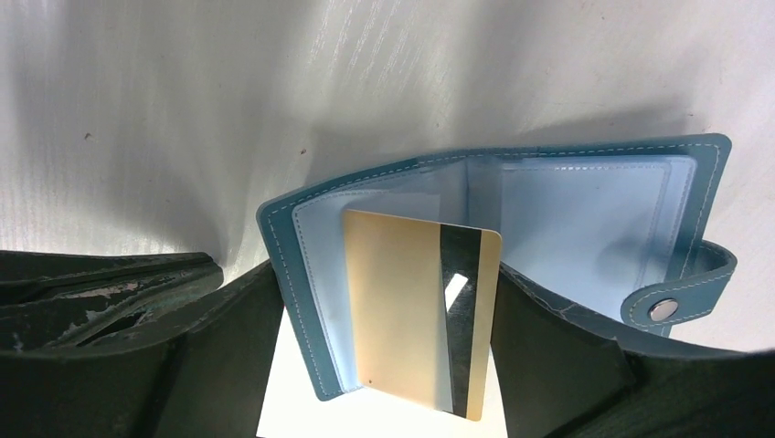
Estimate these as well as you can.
To move the card holder seen at (596, 209) farther from the middle of the picture, which way would it have to go, right or left?
Options: right | left
right
To move the card holder seen at (596, 209) off the picture by the shortest route, should it be slid right or left?
Options: left | right
right
